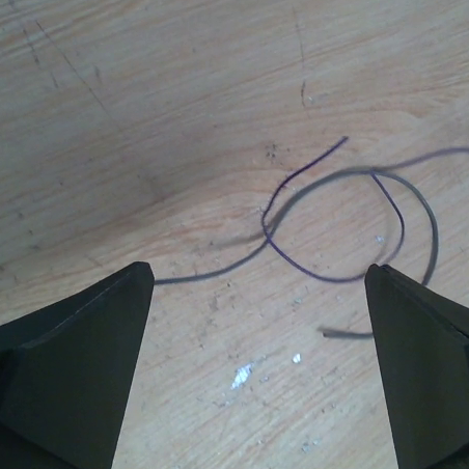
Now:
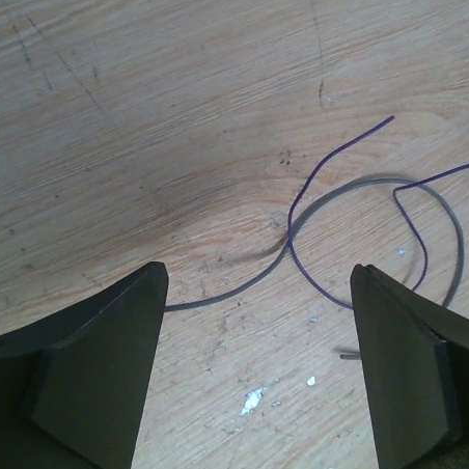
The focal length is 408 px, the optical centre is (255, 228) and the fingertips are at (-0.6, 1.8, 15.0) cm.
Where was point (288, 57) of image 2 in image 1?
[273, 60]
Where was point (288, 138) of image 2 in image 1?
[274, 133]
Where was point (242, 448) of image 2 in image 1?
[232, 420]
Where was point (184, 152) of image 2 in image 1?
[177, 144]
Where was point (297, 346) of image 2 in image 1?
[283, 325]
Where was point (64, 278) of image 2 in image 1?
[68, 258]
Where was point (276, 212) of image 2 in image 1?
[262, 201]
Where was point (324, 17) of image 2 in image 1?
[305, 24]
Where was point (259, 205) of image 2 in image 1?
[247, 194]
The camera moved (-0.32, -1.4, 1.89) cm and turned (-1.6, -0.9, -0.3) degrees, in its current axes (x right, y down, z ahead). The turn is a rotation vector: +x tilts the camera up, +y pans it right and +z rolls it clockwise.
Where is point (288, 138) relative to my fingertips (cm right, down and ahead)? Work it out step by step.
Match in image 1: (274, 133)
Lens distortion: small
Without the rotation = (274, 133) rotated by (1.6, 0.9, 0.3) degrees = (281, 121)
Parallax in y = 121 - 138 = -17 px
Pixels from centre = 121 - 228 = -107 px
Depth = (focal length * move down - pixels from centre * move ahead) / parallax = (408 * (-1.4) - (-107) * 1.89) / (-17) = (-571.2 - (-202.23)) / (-17) = -368.97 / (-17) = 21.7 cm
Right of the camera = (x - centre x) * depth / focal length = (288 - 255) * 21.7 / 408 = 1.8 cm
Down from the camera = (y - centre y) * depth / focal length = (138 - 228) * 21.7 / 408 = -4.8 cm
From the fingertips = (right, down, depth) - fingertips = (1.8, -4.8, 21.7) - (-0.6, 1.8, 15.0) = (2.4, -6.6, 6.7) cm
Would the fingertips close on that exact spot? no
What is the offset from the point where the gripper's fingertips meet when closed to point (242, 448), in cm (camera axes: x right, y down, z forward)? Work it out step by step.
Match in image 1: (232, 420)
Lens distortion: small
Without the rotation = (232, 420) rotated by (1.6, 0.9, 0.3) degrees = (238, 406)
Parallax in y = 406 - 448 = -42 px
Pixels from centre = 406 - 228 = 178 px
Depth = (focal length * move down - pixels from centre * move ahead) / parallax = (408 * (-1.4) - 178 * 1.89) / (-42) = (-571.2 - 336.42) / (-42) = -907.62 / (-42) = 21.6 cm
Right of the camera: about -0.7 cm
Down from the camera: about 11.8 cm
From the fingertips = (right, down, depth) - fingertips = (-0.7, 11.8, 21.6) - (-0.6, 1.8, 15.0) = (-0.1, 10.0, 6.6) cm
Would the fingertips close on that exact spot? no
